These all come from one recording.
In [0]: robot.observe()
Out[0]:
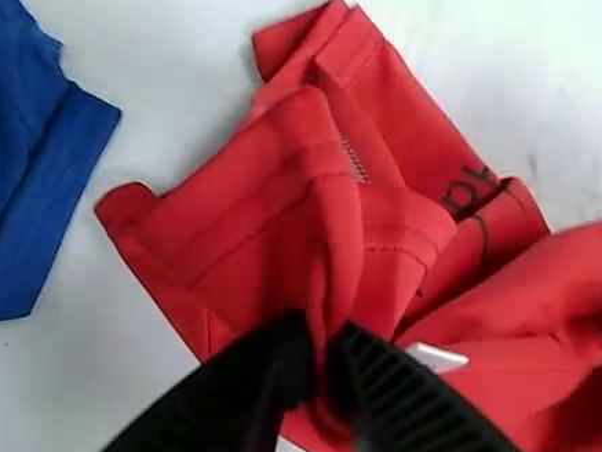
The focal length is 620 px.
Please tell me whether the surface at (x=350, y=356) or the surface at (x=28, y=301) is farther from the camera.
The surface at (x=28, y=301).
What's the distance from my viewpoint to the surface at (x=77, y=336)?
Roughly 29.6 cm.
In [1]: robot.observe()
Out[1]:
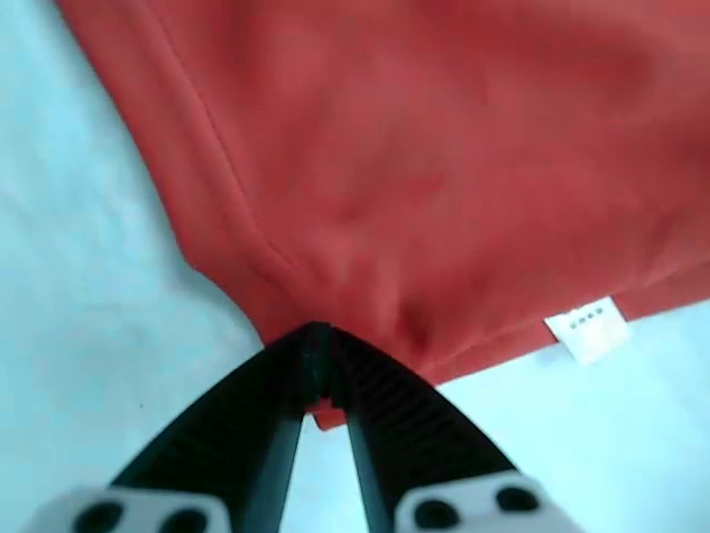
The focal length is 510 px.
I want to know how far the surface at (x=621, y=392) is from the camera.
Roughly 13.6 cm.
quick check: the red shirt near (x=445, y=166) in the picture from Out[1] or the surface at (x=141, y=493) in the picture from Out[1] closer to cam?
The surface at (x=141, y=493) in the picture from Out[1].
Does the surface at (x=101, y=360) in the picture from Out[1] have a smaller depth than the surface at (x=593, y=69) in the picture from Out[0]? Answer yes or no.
Yes.
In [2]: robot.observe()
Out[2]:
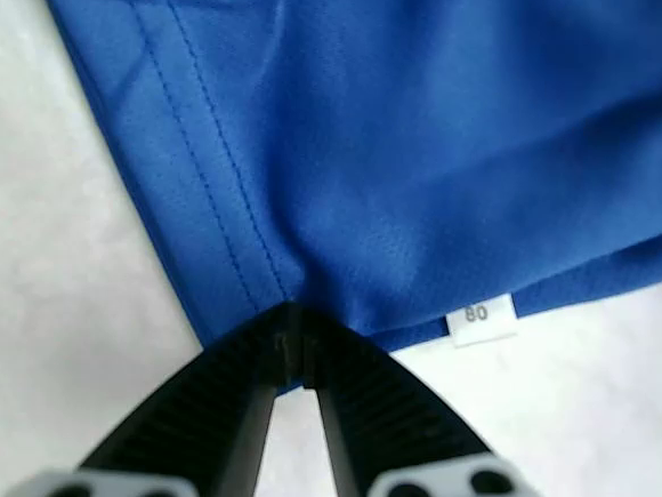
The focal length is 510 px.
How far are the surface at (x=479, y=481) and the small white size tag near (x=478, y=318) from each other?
Roughly 4.7 cm.
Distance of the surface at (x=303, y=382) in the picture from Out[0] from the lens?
Roughly 12.7 cm.
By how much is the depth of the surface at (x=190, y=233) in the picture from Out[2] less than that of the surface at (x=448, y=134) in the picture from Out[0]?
15.1 cm.
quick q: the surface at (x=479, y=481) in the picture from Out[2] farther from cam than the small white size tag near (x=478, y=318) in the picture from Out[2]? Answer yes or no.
No.
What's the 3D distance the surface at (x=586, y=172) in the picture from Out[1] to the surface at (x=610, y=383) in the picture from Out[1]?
Roughly 5.7 cm.
